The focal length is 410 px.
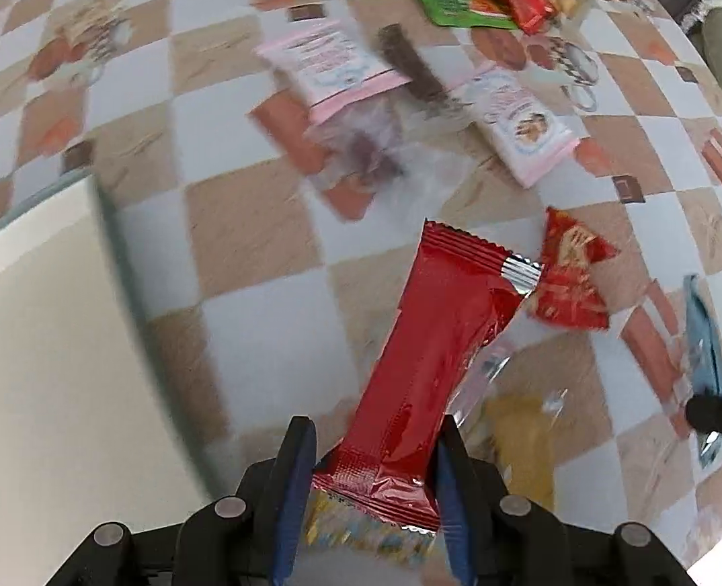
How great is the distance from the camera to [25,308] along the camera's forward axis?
16.5cm

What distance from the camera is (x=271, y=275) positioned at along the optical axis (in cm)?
19.0

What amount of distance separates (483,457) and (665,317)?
15.1cm

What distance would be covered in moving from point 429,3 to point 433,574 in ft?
1.162

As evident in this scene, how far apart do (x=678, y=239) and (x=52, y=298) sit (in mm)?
383

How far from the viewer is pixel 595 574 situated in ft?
0.184

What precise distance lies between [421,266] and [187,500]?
0.142 metres

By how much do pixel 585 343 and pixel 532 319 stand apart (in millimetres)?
36

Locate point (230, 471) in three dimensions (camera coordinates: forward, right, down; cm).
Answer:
(16.7, -5.9, 7.9)

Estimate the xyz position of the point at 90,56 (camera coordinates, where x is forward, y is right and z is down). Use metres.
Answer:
(0.213, -0.193, -0.173)

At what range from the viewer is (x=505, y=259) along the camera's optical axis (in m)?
0.111

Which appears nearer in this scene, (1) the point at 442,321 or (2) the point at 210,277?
(1) the point at 442,321

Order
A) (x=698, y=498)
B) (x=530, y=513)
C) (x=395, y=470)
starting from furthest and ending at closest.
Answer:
(x=698, y=498), (x=395, y=470), (x=530, y=513)

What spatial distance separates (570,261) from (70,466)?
0.280 meters

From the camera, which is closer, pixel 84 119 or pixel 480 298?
pixel 480 298

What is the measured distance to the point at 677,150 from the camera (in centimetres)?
24.5

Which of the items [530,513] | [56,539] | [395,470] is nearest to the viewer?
[530,513]

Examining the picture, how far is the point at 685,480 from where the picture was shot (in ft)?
0.603

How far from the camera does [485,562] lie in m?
0.061

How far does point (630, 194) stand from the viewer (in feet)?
0.740

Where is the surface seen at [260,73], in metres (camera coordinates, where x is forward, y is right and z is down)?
(0.217, -0.060, -0.131)

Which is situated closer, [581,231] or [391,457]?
[391,457]

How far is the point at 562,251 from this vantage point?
20.7 centimetres
